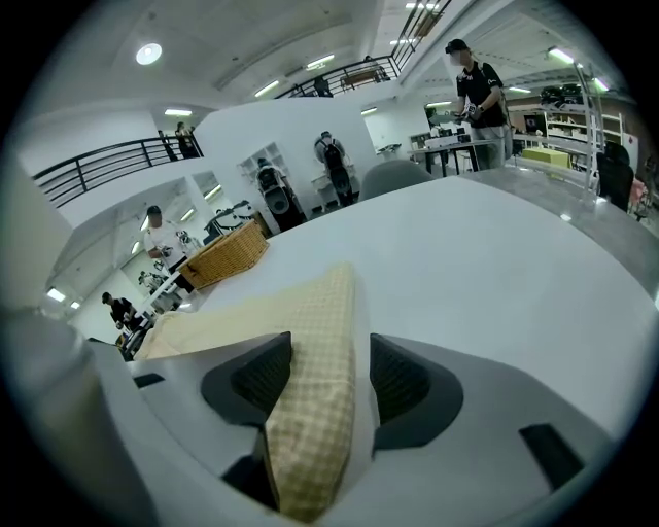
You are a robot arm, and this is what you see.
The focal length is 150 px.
The estimated depth of the surface at (x=286, y=147) from the camera is 2.9 metres.
In this photo, of the surface at (x=290, y=279) and the surface at (x=226, y=135), the more distant one is the surface at (x=226, y=135).
In camera coordinates, the surface at (x=299, y=194) has a depth of 3.4 metres.
In camera coordinates, the surface at (x=241, y=146) has a depth of 2.9 metres.
The distance from the camera to the surface at (x=346, y=138) is 2.8 metres.
